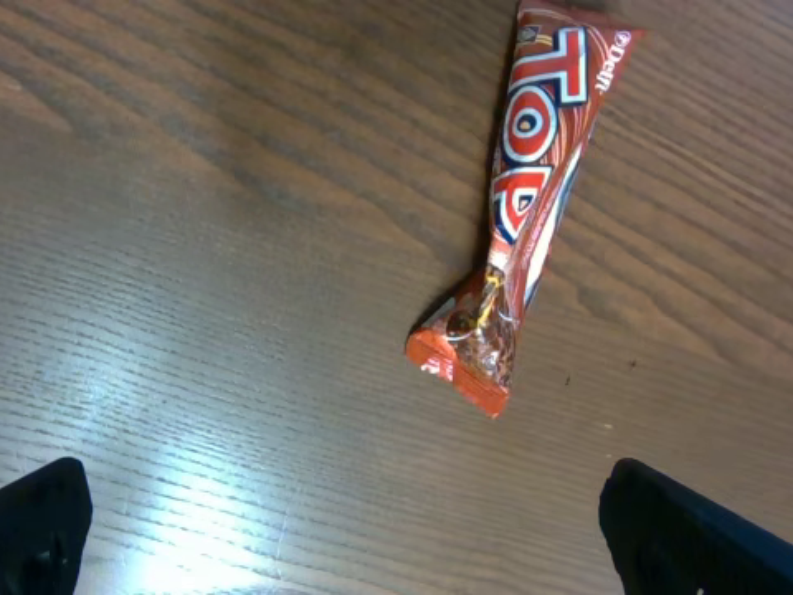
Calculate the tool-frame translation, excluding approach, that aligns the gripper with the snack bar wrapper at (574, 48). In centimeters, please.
9.1 centimeters right, then 6.8 centimeters up.

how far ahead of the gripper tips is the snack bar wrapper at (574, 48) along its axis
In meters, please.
0.164 meters.

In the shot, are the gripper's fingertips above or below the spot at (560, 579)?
Above.

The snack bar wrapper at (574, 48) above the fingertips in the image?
Yes.

